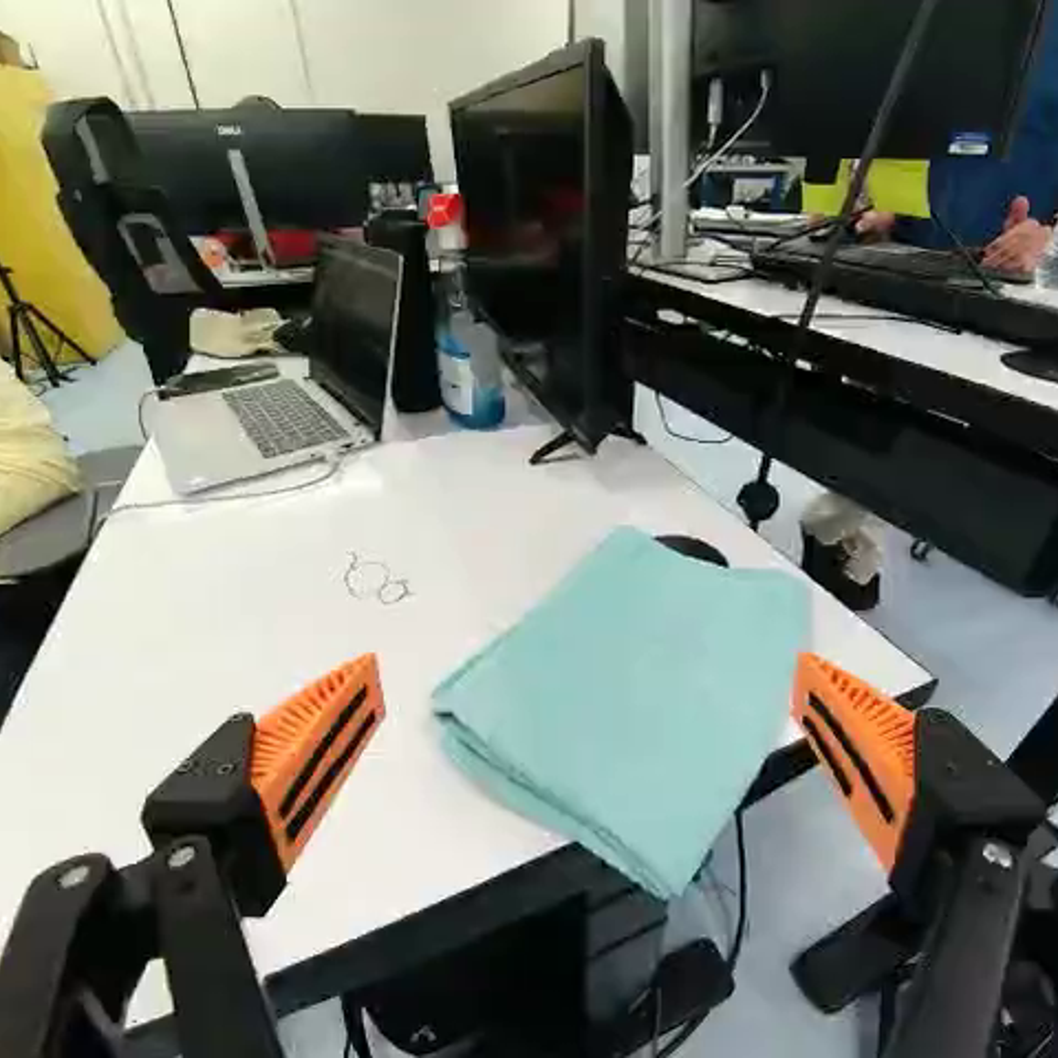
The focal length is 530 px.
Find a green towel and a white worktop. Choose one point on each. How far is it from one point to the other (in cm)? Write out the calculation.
Green towel: at (627, 695), depth ~ 34.3 cm
White worktop: at (230, 664), depth ~ 37.5 cm
Difference across the image ~ 28.1 cm
Depth difference = 37.5 - 34.3 = 3.2 cm
Distance = sqrt(difference across the image**2 + depth difference**2) = sqrt(28.1**2 + 3.2**2) = 28.3 cm
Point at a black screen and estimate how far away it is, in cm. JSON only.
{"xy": [541, 245], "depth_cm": 55.0}
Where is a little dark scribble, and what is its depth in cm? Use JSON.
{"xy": [380, 583], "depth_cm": 45.1}
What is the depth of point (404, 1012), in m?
0.758
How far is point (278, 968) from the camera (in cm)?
23.2
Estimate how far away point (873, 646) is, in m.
0.396
